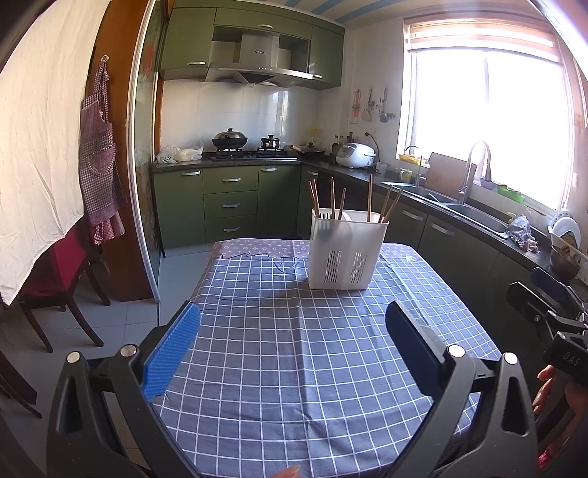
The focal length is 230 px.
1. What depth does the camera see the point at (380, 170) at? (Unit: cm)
The depth at the point at (380, 170) is 175.1cm.
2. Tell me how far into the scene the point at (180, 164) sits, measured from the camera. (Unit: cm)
Looking through the camera, the point at (180, 164) is about 154.8cm away.
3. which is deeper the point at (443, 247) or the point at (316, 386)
Of the point at (443, 247) and the point at (316, 386), the one farther from the camera is the point at (443, 247).
